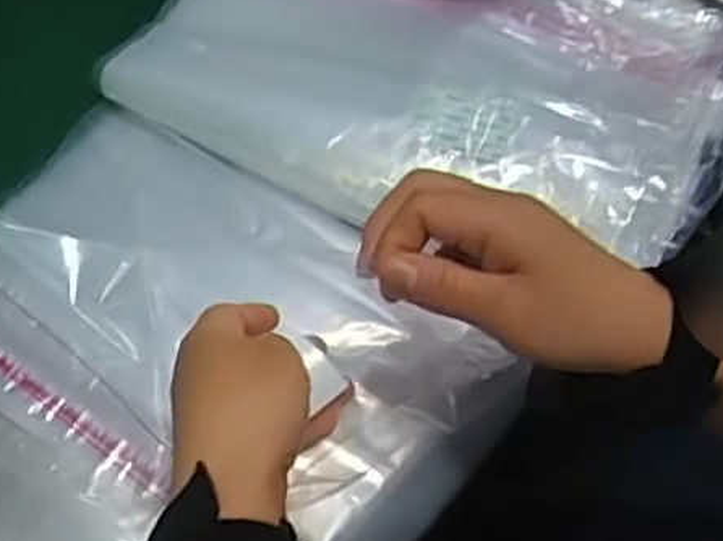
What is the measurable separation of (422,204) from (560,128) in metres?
0.139

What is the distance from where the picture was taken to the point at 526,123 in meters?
0.480

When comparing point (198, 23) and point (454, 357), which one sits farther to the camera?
point (198, 23)

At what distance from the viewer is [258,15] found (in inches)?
22.23

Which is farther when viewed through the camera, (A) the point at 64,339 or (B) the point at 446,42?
(B) the point at 446,42

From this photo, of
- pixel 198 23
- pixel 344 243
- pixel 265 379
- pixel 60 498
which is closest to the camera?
pixel 265 379

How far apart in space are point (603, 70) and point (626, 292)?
201mm

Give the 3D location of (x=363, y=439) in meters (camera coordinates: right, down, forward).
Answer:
(0.001, 0.080, 0.435)

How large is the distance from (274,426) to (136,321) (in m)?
0.137

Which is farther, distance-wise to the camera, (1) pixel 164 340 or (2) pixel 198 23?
(2) pixel 198 23

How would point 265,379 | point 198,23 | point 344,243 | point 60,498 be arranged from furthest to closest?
point 198,23 → point 344,243 → point 60,498 → point 265,379

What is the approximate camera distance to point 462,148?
49.3cm

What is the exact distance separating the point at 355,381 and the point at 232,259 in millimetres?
98

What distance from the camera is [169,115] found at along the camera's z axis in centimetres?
52.7

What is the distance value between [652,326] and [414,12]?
26.9 cm

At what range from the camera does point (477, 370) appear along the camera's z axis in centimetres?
43.4

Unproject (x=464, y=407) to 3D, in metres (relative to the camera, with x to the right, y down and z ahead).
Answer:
(0.047, 0.064, 0.434)

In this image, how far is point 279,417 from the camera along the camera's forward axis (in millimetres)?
345

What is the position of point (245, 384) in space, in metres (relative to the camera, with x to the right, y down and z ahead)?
(-0.045, 0.044, 0.354)

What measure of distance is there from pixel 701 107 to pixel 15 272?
15.13 inches

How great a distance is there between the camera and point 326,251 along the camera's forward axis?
1.613 feet

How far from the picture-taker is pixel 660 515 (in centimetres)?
57.2

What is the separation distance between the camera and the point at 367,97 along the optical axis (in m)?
0.515
